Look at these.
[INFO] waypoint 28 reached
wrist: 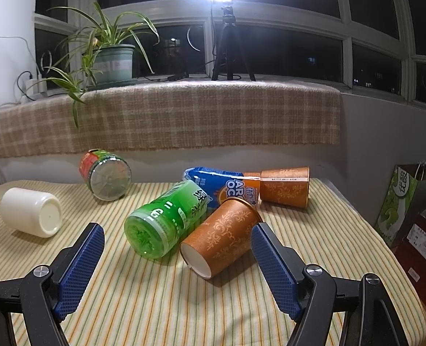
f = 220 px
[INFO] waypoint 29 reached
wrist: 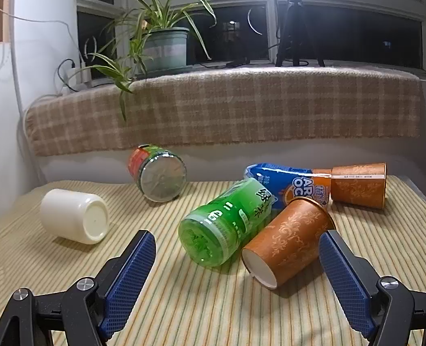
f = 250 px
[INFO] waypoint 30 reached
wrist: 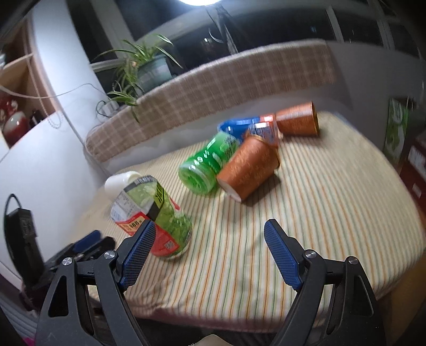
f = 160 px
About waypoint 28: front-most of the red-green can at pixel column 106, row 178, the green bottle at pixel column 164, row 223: The green bottle.
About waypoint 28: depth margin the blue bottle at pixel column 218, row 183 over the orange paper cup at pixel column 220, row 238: 4.4 inches.
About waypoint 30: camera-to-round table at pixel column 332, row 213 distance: 6.4 inches.
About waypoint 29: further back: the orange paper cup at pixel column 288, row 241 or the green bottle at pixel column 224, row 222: The green bottle.
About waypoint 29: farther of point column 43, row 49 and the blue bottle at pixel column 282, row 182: Point column 43, row 49.
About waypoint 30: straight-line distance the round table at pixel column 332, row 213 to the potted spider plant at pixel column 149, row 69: 25.1 inches.
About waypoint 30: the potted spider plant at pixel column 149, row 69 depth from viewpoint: 18.1 inches.
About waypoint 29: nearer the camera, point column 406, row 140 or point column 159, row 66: Point column 406, row 140.
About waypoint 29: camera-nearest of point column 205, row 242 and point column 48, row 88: Point column 205, row 242.
